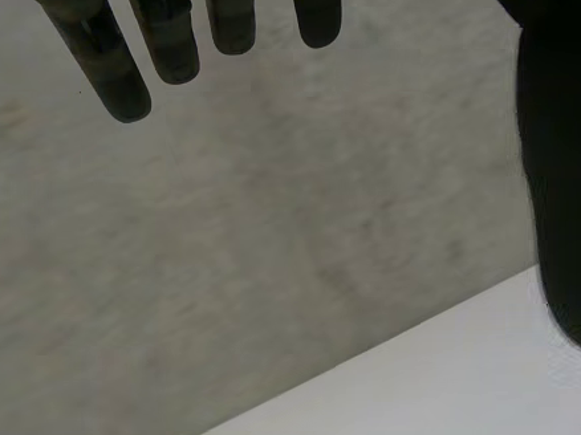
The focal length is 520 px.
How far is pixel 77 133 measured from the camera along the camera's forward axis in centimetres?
58.7

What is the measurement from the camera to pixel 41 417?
1.966 ft

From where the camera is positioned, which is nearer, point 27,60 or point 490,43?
point 27,60

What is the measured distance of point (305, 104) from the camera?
2.165 feet

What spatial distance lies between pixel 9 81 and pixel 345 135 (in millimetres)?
377

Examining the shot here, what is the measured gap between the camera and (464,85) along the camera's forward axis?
72.5 cm

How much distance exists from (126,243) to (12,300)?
13.1 cm

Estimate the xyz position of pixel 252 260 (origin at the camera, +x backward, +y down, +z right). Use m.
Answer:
(-0.656, 0.054, -0.046)

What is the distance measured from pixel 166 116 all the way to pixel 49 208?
162 mm

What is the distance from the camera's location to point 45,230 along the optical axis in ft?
1.92

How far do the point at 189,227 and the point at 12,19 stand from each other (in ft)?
0.90

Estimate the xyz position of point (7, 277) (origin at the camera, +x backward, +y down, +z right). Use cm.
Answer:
(-57.9, 6.5, -30.2)

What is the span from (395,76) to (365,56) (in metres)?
0.05

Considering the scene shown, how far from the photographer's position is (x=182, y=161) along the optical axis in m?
0.62

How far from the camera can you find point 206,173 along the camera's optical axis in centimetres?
63.1

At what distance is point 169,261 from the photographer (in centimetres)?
62.7

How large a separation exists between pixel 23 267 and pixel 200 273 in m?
0.19

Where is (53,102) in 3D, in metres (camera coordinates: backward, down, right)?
(-0.578, -0.121, -0.249)

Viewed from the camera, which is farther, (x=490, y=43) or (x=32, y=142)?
(x=490, y=43)

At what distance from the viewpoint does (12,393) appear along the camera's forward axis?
589mm
